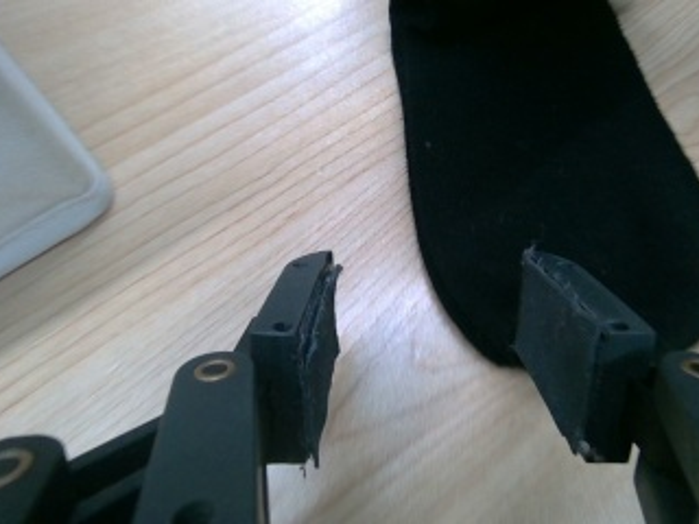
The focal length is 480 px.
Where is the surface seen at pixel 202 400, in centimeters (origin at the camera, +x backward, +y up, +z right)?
(-6.2, -1.8, -1.9)

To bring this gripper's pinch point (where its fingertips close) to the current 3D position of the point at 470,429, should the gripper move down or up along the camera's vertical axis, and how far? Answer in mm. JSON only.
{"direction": "down", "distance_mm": 33}

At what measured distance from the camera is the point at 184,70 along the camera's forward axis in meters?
0.177

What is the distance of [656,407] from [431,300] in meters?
0.074

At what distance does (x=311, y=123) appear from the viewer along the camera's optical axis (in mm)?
162

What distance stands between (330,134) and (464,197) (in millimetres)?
53

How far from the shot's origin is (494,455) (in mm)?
111

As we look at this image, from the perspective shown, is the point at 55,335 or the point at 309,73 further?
the point at 309,73

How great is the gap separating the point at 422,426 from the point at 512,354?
0.096 ft

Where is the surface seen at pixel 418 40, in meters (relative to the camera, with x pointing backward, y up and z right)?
(-0.175, 0.083, 0.026)

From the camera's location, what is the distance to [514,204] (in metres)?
0.131

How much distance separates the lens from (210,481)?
49 mm

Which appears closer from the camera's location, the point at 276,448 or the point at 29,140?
the point at 276,448

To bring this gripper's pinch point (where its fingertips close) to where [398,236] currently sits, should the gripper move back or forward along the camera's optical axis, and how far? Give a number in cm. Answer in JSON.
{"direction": "forward", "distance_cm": 2.8}

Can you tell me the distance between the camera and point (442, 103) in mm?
160

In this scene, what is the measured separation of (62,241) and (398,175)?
10.3cm

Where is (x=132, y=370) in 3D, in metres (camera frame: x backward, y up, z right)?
(-0.126, -0.028, -0.056)

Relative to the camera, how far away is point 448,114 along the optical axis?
158 mm

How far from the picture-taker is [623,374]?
65 millimetres

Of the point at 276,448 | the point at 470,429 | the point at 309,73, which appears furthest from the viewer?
the point at 309,73

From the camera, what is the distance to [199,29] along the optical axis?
18.8 centimetres

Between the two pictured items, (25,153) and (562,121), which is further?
(562,121)

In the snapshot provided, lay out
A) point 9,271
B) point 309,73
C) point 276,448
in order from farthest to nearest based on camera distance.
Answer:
point 309,73 → point 9,271 → point 276,448

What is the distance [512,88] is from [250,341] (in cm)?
13.5

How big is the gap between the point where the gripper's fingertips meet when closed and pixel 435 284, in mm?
21

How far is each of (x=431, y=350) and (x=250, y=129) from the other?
9.5 centimetres

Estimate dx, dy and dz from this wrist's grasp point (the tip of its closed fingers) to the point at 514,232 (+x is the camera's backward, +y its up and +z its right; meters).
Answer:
(-0.013, 0.016, 0.028)
